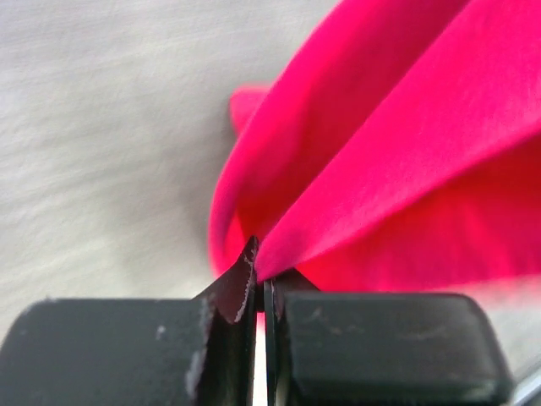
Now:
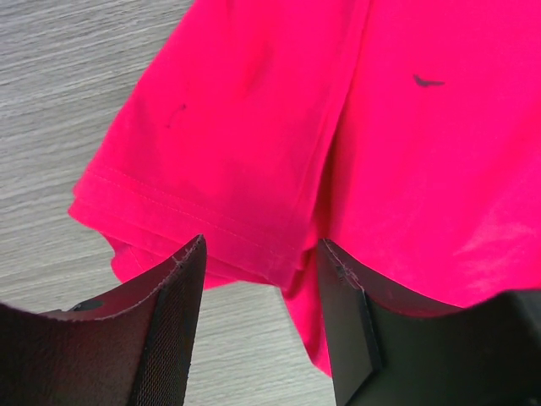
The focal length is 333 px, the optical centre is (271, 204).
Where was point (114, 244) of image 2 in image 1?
out of view
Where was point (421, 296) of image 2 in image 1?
on the gripper
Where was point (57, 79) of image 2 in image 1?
out of view
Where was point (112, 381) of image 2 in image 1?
on the gripper
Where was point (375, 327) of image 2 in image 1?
on the gripper
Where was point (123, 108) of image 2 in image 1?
out of view
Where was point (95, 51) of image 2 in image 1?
out of view
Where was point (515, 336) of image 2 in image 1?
on the gripper
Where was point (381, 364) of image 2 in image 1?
on the gripper
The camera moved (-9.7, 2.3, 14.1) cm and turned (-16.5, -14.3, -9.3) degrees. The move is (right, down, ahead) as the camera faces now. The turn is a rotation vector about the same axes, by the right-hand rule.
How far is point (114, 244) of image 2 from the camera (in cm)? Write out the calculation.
Same point in image 1: out of view, so can't triangulate
Depth by eye ≈ 18.7 cm
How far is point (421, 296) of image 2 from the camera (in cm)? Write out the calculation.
Same point in image 1: it moves with the camera, so can't triangulate
Depth by eye ≈ 8.3 cm
